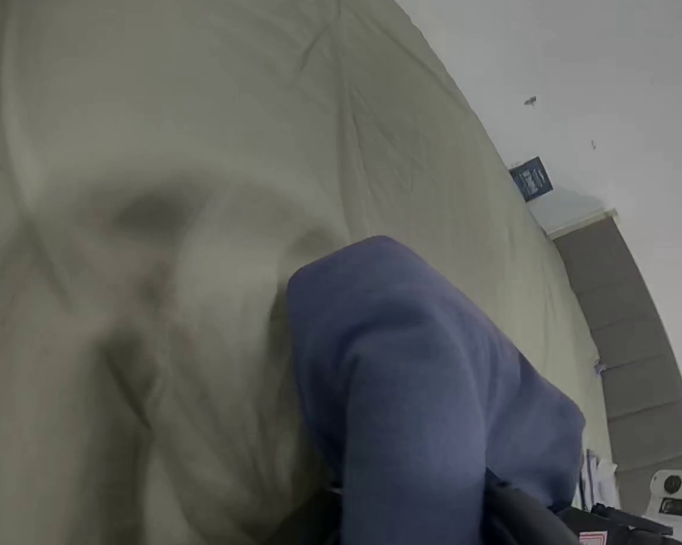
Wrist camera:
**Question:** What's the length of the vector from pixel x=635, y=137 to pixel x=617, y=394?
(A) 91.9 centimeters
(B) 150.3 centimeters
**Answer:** A

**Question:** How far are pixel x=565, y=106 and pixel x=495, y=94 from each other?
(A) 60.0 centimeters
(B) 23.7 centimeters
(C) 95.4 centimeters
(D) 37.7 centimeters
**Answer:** B

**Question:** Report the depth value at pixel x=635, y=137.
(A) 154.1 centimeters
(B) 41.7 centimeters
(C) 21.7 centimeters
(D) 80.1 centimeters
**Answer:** D

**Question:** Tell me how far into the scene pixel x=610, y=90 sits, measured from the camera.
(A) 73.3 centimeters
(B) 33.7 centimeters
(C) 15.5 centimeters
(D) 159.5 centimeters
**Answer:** A

